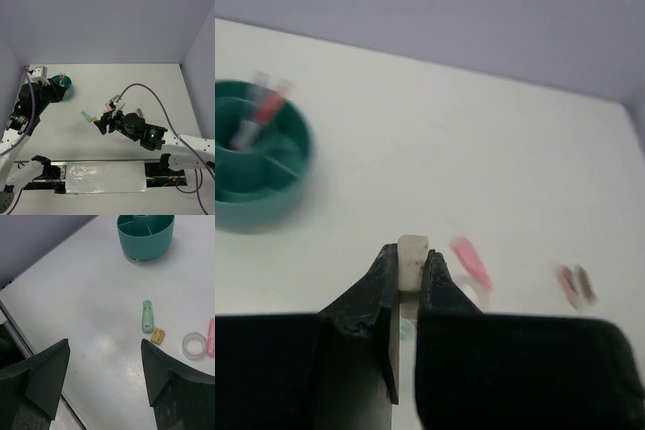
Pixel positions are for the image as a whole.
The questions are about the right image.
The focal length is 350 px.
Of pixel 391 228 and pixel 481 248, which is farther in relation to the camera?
pixel 481 248

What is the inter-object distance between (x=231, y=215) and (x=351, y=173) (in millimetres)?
176

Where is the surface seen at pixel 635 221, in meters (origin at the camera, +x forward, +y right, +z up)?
(0.712, 0.419, -0.014)

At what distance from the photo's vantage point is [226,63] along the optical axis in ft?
1.579

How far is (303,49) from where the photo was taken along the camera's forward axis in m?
0.543

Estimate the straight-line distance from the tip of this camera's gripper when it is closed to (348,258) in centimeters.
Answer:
31.8

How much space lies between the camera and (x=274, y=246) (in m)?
0.418

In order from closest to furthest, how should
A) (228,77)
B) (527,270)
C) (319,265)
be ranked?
1. (319,265)
2. (228,77)
3. (527,270)

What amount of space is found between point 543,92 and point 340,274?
57.6 cm

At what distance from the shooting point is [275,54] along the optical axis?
1.700 ft

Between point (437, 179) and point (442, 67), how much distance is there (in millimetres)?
242

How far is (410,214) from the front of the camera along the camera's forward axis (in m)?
0.509

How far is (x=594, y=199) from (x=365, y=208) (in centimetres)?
45.6

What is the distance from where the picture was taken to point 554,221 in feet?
2.031

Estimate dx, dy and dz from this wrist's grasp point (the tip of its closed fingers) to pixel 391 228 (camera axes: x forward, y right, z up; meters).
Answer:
(0.340, -0.046, -0.001)

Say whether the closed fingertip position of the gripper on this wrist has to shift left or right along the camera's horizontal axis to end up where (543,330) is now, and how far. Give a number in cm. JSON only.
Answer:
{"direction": "right", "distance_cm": 1.7}

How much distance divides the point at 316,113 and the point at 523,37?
1.332ft

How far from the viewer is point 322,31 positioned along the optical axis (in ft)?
1.857

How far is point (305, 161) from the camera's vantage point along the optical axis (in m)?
0.383

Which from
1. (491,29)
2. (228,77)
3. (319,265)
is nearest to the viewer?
(319,265)

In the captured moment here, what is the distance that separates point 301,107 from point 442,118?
0.755 ft

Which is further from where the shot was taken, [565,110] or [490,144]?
[565,110]

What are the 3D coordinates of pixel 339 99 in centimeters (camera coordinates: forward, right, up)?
(53.3, -13.8, 17.4)

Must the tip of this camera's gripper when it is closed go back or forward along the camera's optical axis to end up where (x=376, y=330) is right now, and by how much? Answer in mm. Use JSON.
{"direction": "back", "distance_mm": 82}

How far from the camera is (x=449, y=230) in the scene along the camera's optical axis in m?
0.524

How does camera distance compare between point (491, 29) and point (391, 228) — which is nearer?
point (391, 228)

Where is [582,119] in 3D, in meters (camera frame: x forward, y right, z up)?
(0.769, 0.335, 0.209)
